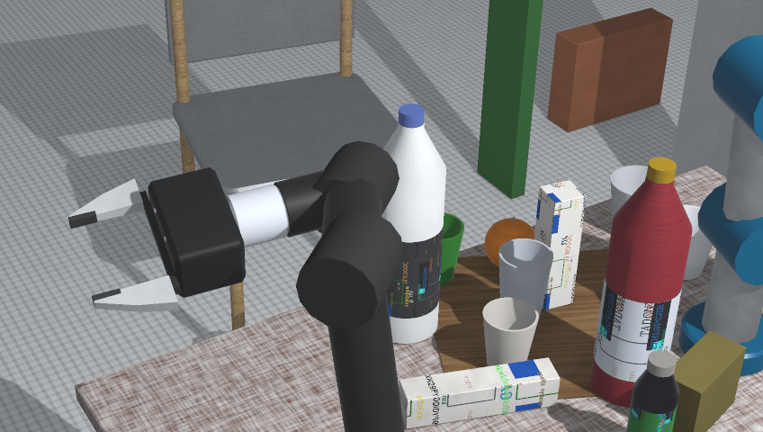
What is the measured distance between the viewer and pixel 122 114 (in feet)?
11.938

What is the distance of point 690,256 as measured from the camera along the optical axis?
168.5cm

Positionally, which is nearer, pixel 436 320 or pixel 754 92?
pixel 754 92

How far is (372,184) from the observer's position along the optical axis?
1.129 m

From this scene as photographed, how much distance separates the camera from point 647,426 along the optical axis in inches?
54.06

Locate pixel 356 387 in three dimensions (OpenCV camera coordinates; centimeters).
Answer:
(-2.1, 14.2, 103.9)

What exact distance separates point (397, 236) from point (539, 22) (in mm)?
2107

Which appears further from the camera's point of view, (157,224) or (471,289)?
(471,289)

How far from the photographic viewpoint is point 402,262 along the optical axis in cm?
151.5

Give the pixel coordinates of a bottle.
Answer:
[655, 395]

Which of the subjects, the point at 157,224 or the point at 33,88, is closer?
the point at 157,224

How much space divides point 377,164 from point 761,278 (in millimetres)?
567

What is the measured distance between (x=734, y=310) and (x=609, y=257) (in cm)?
20.8

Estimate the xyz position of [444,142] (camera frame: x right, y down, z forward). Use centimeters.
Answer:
(17.7, -20.7, 353.8)

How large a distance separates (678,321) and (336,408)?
1.564ft

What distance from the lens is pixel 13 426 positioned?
8.318 ft

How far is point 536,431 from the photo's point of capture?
145.6cm

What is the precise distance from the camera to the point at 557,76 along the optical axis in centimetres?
356.4
